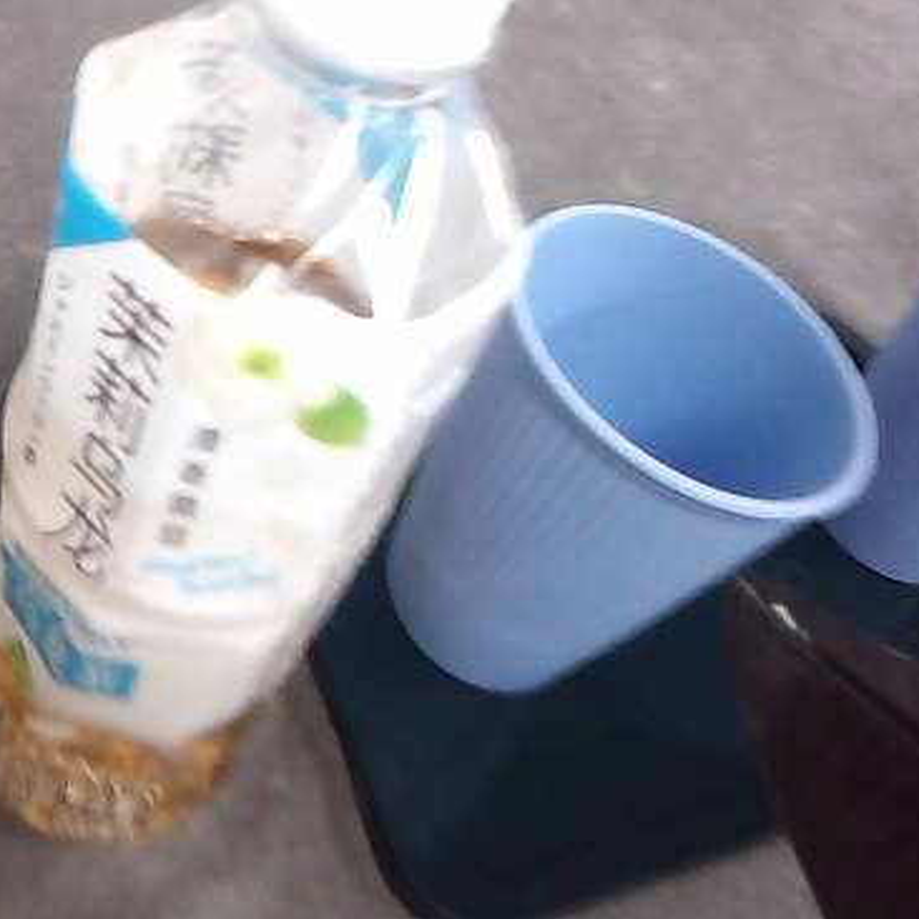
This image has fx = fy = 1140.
To touch the bottle @ <284, 262>, the robot must shift its gripper 0 centimetres to the left, 3 centimetres up and 2 centimetres forward.
